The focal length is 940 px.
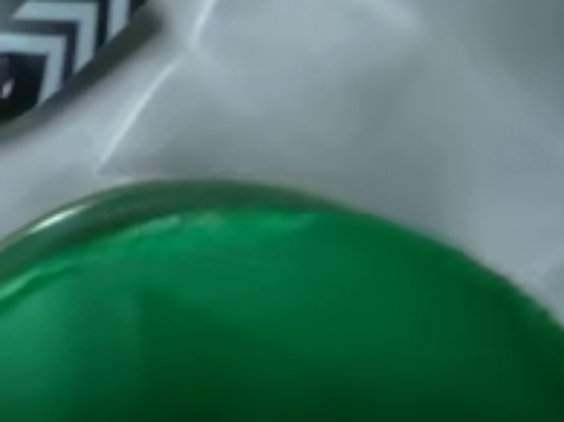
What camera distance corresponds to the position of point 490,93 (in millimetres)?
159

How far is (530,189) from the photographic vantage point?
6.36 inches

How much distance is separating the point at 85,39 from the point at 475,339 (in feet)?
0.269

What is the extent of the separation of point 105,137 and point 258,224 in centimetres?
8.6

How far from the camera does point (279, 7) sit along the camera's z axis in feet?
0.499

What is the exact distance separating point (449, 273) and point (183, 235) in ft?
0.061

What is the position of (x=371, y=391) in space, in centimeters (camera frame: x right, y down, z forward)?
(0.6, 1.2, 6.9)

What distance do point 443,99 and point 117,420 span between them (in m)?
0.105

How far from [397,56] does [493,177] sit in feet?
0.081

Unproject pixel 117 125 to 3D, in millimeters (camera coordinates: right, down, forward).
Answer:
(-26, -14, 147)

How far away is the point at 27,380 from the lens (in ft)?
0.210

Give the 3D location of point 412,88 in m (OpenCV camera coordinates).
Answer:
(0.020, -0.020, 0.157)

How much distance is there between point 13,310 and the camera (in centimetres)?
6.4

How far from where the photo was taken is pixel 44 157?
5.71 inches

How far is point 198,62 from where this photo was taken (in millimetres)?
150

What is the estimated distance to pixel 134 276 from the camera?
2.56 inches

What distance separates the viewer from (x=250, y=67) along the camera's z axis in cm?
15.2
